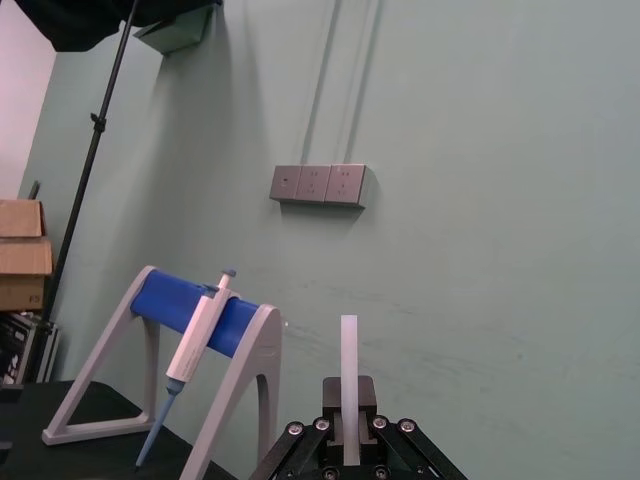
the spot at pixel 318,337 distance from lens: 87.0 cm.
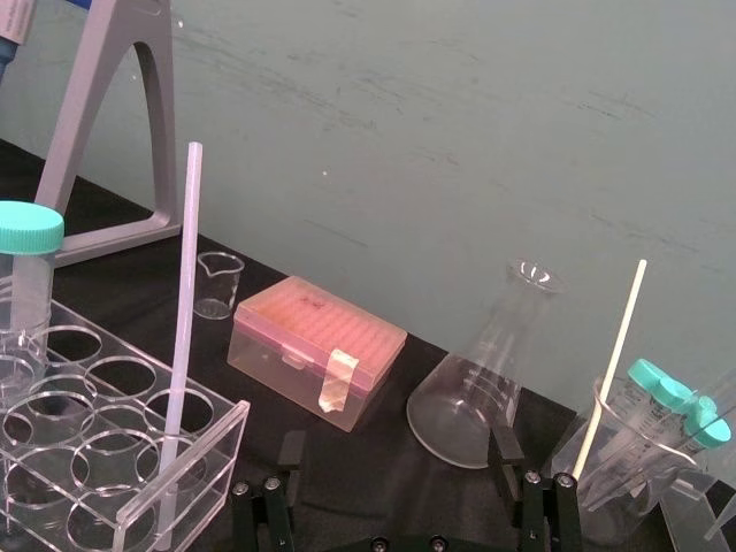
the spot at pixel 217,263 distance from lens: 40.7 cm.
